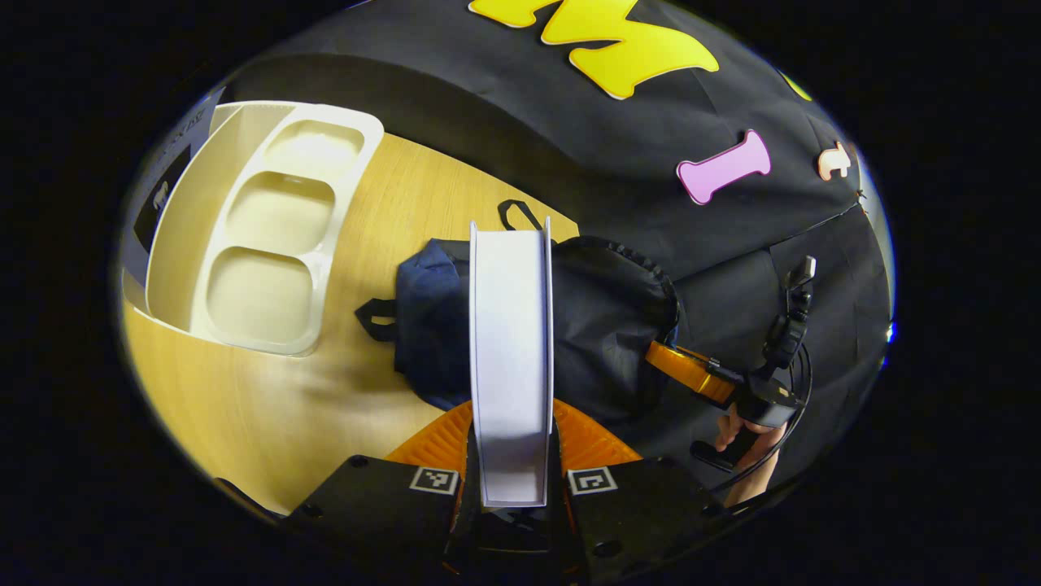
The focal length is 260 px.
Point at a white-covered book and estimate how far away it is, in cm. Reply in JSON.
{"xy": [511, 350], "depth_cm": 11.6}
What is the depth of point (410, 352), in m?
0.30
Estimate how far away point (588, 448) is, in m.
0.09
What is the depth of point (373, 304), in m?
0.30
